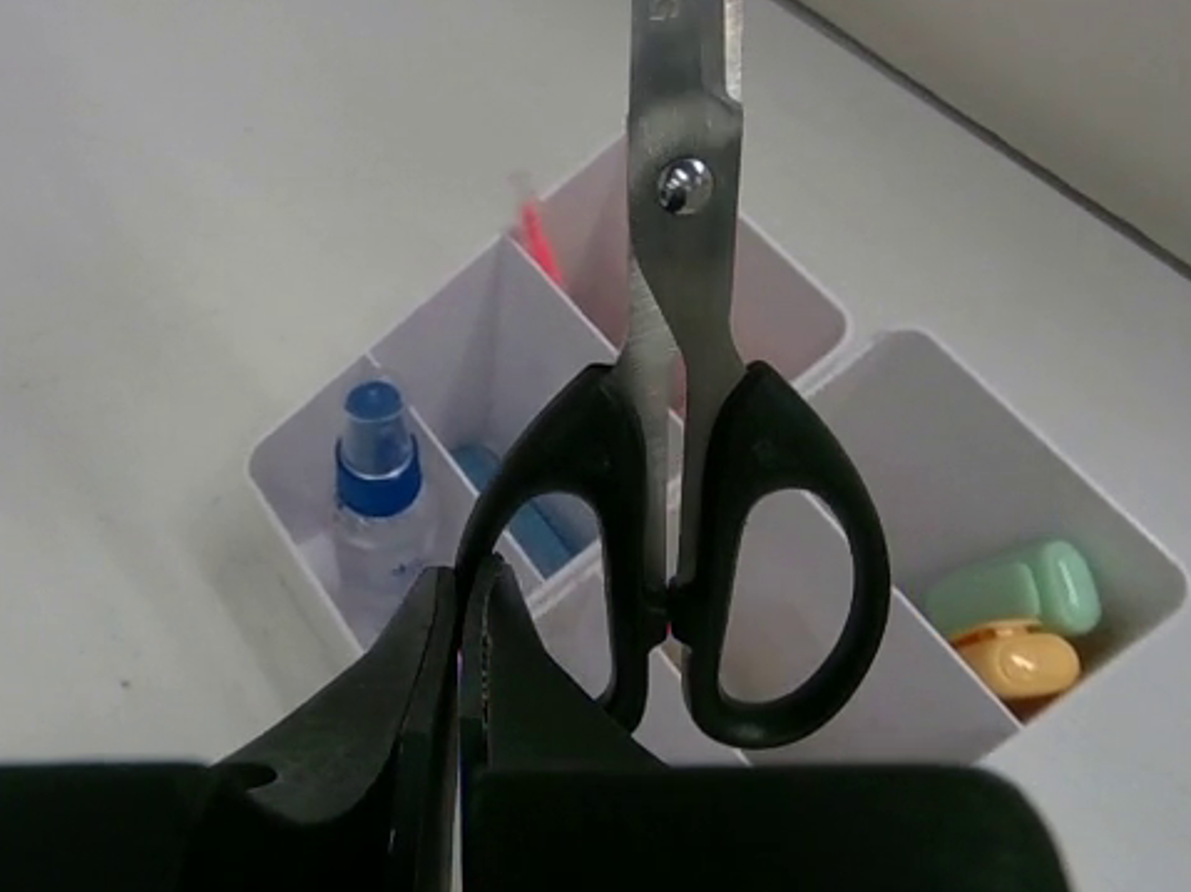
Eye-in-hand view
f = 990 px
Between the scissors and the blue cap, which is at greater depth? Reply in plain English.

The more distant is the blue cap.

Find the true width of the blue cap. Reply in plain English.

About 0.020 meters across.

